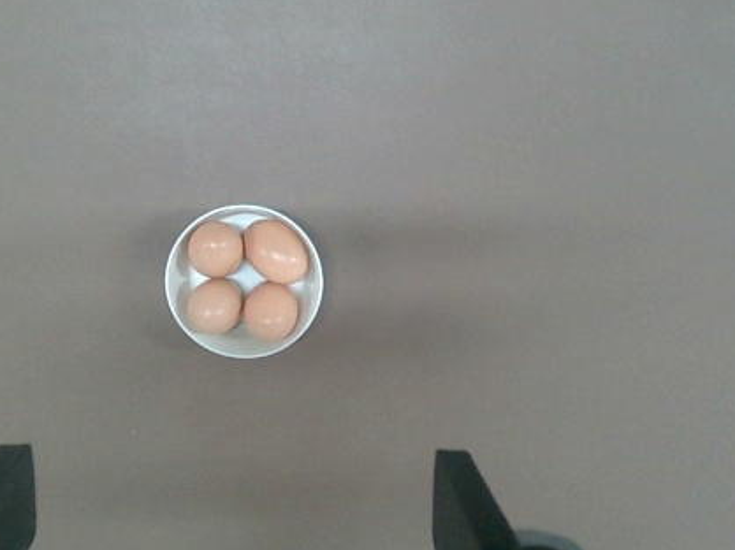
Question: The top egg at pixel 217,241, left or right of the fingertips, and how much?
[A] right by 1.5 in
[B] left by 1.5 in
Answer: [B] left by 1.5 in

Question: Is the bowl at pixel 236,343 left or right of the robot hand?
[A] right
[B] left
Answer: [B] left

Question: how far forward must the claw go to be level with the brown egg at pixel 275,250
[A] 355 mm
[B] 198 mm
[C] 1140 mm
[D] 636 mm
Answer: [A] 355 mm

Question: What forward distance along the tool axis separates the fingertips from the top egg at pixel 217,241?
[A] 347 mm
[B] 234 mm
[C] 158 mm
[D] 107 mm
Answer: [A] 347 mm

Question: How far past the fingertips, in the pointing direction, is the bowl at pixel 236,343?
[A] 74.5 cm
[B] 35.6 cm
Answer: [B] 35.6 cm

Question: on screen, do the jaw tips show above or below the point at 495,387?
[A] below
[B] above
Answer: [A] below

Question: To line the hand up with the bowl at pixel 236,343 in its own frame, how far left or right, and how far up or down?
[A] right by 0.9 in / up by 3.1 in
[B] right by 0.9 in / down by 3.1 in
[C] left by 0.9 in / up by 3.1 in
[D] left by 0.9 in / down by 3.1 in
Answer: [D] left by 0.9 in / down by 3.1 in

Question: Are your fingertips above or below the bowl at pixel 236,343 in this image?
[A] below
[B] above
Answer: [A] below

